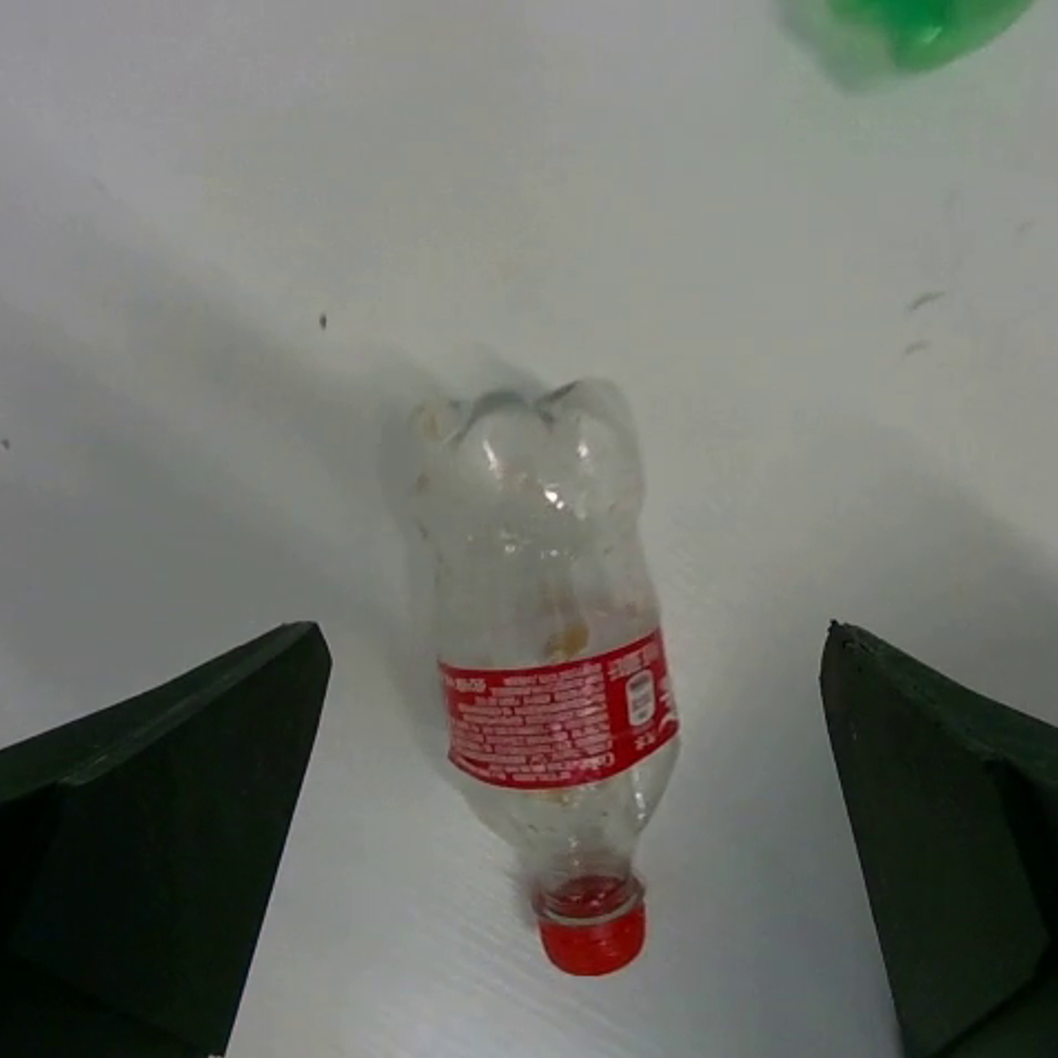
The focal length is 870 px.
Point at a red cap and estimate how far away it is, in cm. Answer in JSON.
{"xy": [586, 943], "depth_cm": 23.6}
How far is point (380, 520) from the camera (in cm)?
25.9
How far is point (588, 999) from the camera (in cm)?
26.2
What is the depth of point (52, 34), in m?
0.25
